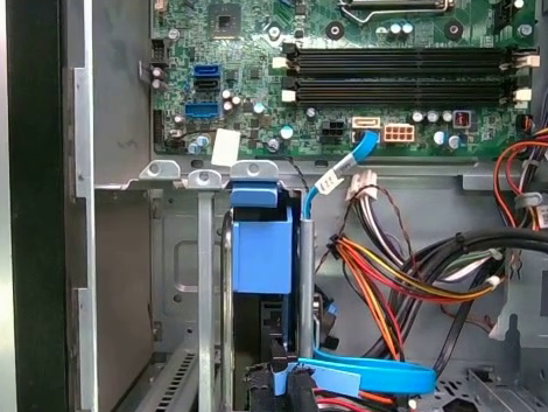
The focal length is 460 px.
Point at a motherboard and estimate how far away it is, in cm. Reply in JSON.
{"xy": [301, 39], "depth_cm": 30.1}
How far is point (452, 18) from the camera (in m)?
0.29
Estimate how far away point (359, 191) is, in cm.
29.5
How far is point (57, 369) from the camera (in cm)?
15.9
